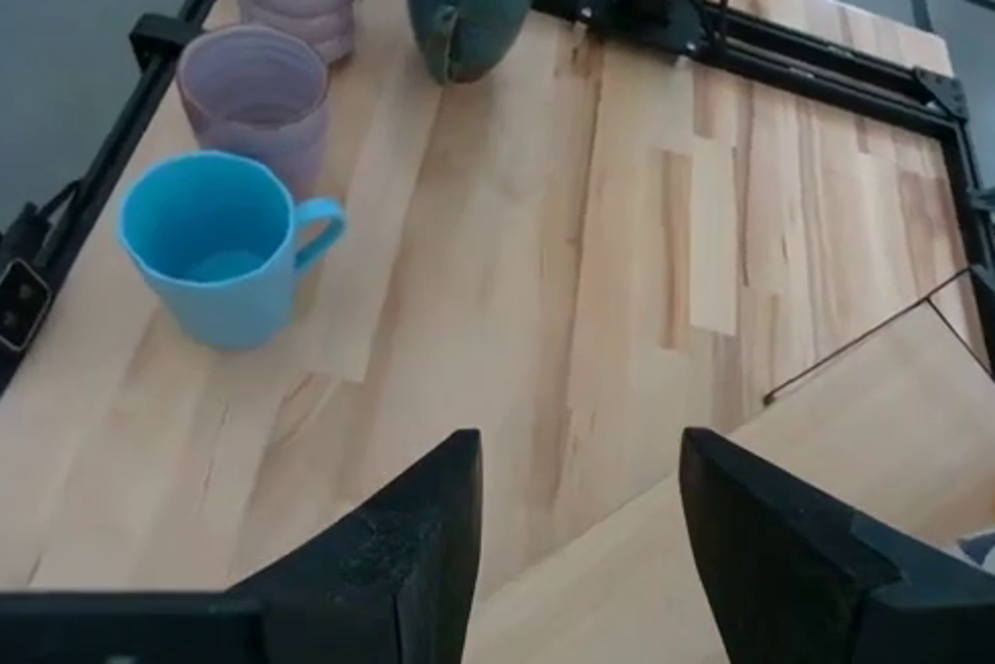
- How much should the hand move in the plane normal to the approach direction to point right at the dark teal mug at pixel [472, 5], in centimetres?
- 5 centimeters left, 12 centimeters up
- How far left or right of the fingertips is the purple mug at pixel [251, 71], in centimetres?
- 19 centimeters left
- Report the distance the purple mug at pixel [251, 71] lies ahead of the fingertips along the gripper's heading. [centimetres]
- 36 centimeters
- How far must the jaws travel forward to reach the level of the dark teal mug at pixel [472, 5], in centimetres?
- 43 centimeters
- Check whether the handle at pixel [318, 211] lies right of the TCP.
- No
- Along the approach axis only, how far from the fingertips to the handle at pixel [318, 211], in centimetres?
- 29 centimeters
